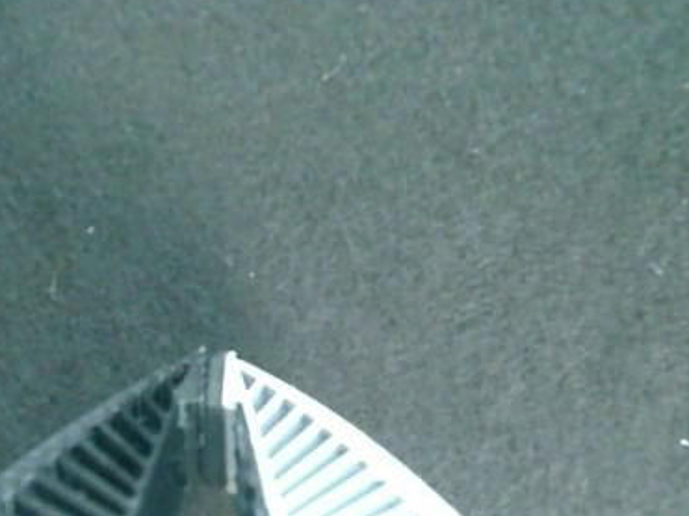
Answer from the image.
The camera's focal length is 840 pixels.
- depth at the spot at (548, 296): 16.2 centimetres
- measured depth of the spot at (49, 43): 15.3 centimetres
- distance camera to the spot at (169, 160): 15.5 centimetres
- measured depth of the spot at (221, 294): 15.7 centimetres
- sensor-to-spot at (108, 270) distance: 15.5 centimetres
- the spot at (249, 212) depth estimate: 15.7 centimetres
